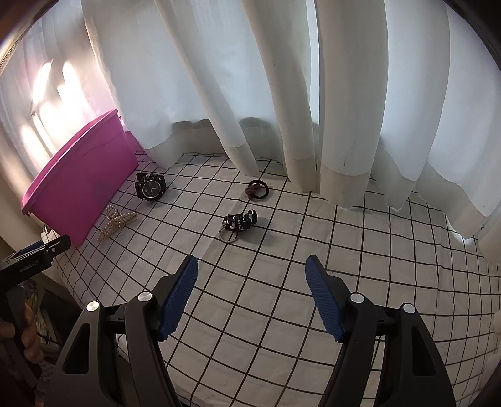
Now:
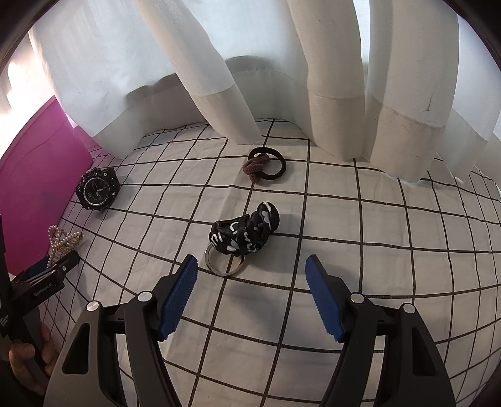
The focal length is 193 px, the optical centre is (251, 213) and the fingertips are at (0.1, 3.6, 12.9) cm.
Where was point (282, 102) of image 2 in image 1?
[276, 150]
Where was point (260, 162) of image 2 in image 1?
[254, 189]
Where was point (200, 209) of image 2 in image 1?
[219, 210]
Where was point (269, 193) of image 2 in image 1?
[256, 206]
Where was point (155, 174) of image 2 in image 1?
[192, 185]
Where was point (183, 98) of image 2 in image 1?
[213, 136]
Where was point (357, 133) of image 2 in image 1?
[310, 177]
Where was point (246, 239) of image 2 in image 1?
[238, 223]
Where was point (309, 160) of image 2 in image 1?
[283, 190]
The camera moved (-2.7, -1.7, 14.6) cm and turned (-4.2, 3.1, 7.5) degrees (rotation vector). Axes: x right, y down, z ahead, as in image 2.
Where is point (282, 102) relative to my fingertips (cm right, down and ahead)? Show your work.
Same point in image 1: (276, 150)
Lens distortion: too large to triangulate
Estimated depth ≈ 20.3 cm
Right of the camera ≈ 3.8 cm
Down from the camera ≈ -13.5 cm
From the fingertips = (right, down, depth) - fingertips = (3.8, -13.5, 20.3) - (0.1, 3.6, 12.9) = (3.7, -17.1, 7.4) cm
Would closing now pinch that exact spot? no
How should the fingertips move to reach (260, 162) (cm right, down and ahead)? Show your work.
Same point in image 1: (254, 189)
Lens distortion: small
Corrected for the turn = (254, 189) rotated by (4.2, -3.1, -7.5) degrees = (239, 175)
Shift in x = 239 - 260 = -21 px
Pixels from centre = 239 - 251 = -12 px
Depth = (focal length × move right - pixels from centre × move ahead) / shift = (193 × (-2.7) - (-12) × 14.6) / (-21) = (-521.1 - (-175.2)) / (-21) = -345.9 / (-21) = 16.5 cm
Right of the camera = (x - centre x) × depth / focal length = (260 - 251) × 16.5 / 193 = 0.8 cm
Down from the camera = (y - centre y) × depth / focal length = (162 - 213) × 16.5 / 193 = -4.4 cm
From the fingertips = (right, down, depth) - fingertips = (0.8, -4.4, 16.5) - (0.1, 3.6, 12.9) = (0.7, -8.0, 3.6) cm
Would closing now pinch that exact spot? no
